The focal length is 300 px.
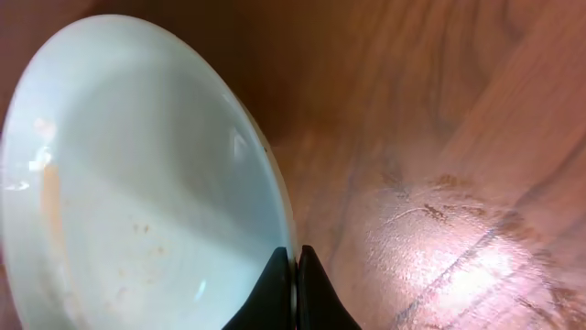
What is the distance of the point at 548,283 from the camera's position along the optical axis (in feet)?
0.504

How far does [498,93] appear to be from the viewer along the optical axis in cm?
14.4

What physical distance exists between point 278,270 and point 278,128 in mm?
103

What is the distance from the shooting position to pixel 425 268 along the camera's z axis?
0.542 ft

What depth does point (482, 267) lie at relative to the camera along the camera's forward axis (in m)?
0.159

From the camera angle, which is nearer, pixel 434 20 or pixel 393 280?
pixel 434 20

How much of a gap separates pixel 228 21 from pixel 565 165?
0.611 ft

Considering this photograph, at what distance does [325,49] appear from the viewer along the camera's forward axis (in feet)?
0.512

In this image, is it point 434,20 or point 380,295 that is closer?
point 434,20

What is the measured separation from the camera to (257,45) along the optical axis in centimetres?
16.2

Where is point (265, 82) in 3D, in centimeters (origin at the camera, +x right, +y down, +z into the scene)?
(-1.3, -4.5, 16.4)

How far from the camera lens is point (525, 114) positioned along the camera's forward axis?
14.3 centimetres

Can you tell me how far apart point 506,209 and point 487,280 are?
40 millimetres

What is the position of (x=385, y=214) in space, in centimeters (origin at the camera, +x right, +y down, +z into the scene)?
(5.3, 2.8, 16.5)

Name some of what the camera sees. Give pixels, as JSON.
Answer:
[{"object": "tray", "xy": [156, 183]}]

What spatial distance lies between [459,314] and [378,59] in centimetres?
14.8

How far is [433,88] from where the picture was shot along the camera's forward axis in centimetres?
14.9
